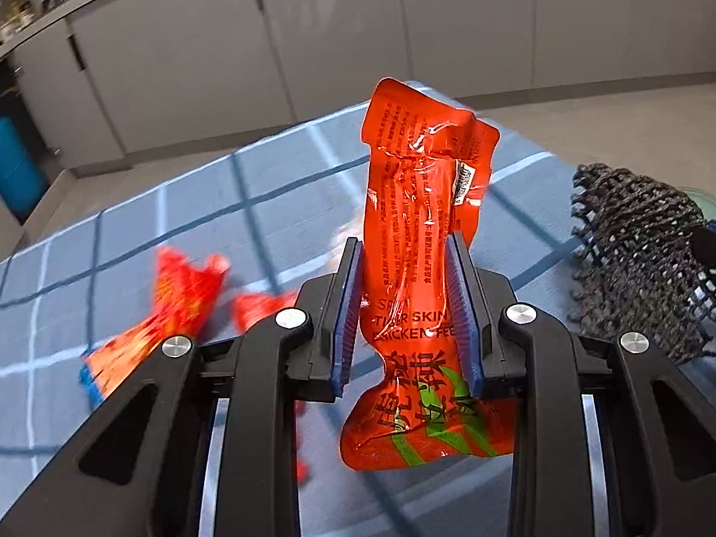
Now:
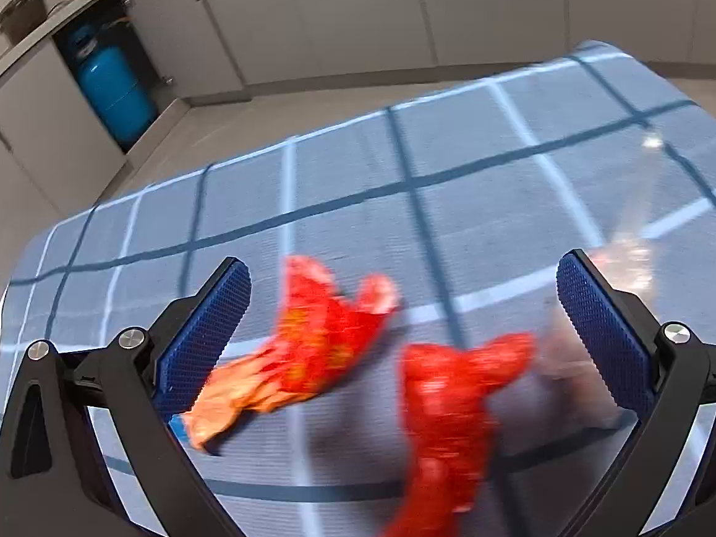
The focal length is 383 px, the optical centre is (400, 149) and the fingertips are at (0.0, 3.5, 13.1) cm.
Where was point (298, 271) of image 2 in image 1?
[163, 254]
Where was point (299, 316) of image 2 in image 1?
[166, 284]
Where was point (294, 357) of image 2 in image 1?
[166, 314]
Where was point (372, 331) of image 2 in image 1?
[216, 289]
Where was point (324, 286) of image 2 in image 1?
[179, 259]
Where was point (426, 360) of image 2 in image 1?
[248, 301]
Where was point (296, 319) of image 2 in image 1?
[165, 286]
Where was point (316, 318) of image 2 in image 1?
[177, 283]
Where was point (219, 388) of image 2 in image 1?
[121, 350]
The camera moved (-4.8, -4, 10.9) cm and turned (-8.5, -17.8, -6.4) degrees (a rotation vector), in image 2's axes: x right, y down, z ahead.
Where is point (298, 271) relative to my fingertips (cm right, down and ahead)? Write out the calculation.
Match in image 1: (163, 254)
Lens distortion: too large to triangulate
Depth ≈ 18.6 cm
Right of the camera ≈ -5.3 cm
Down from the camera ≈ 6.3 cm
Offset = (right, down, depth) - fingertips = (-5.3, 6.3, 18.6) - (0.0, 3.5, 13.1) = (-5.3, 2.8, 5.5) cm
Would the fingertips close on that exact spot? no
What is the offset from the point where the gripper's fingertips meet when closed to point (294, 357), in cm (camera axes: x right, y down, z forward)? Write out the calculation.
Match in image 1: (166, 314)
Lens distortion: noticeable, but triangulation still works here
Corrected for the turn = (166, 314) rotated by (8.5, 17.8, 6.4) degrees = (303, 218)
Shift in y = 218 - 357 = -139 px
Pixels from centre = 218 - 149 = 69 px
Depth = (focal length * move down - pixels from centre * move ahead) / shift = (383 * (-4) - 69 * 10.9) / (-139) = (-1532 - 752.1) / (-139) = -2284.1 / (-139) = 16.4 cm
Right of the camera ≈ -5.2 cm
Down from the camera ≈ 10.2 cm
Offset = (right, down, depth) - fingertips = (-5.2, 10.2, 16.4) - (0.0, 3.5, 13.1) = (-5.2, 6.7, 3.3) cm
Would the fingertips close on that exact spot? no
